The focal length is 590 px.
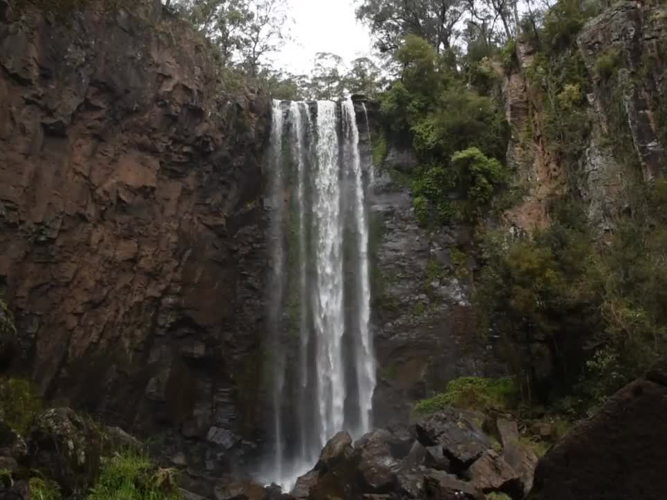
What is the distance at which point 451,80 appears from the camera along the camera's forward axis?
2442 cm

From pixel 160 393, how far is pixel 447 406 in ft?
27.6

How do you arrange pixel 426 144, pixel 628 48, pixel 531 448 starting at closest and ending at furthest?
pixel 531 448
pixel 628 48
pixel 426 144

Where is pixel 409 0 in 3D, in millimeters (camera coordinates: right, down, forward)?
(3877, -12807, 30744)

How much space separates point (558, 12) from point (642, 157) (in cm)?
723

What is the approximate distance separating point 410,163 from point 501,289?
365 inches

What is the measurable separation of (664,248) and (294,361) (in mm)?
11402

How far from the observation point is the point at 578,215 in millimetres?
18041

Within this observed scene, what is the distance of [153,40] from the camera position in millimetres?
18529

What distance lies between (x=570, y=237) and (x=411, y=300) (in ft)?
20.5

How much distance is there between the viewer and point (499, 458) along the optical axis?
11888mm

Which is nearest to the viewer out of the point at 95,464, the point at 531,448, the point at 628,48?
the point at 95,464

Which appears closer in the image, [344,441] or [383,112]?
[344,441]

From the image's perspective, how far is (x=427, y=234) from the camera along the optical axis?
71.6 feet

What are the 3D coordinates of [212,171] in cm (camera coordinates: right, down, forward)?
(-415, -269, 2022)

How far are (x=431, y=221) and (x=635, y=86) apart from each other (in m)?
7.64

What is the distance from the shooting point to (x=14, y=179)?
14362 millimetres

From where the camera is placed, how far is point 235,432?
18587mm

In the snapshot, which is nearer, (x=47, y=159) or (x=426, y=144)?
(x=47, y=159)

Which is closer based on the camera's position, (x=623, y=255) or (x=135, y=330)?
(x=623, y=255)

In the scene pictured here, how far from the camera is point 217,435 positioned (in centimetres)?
1821

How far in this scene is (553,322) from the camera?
1492 cm

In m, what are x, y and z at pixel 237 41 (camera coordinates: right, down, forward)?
(-4.91, -10.63, 30.02)
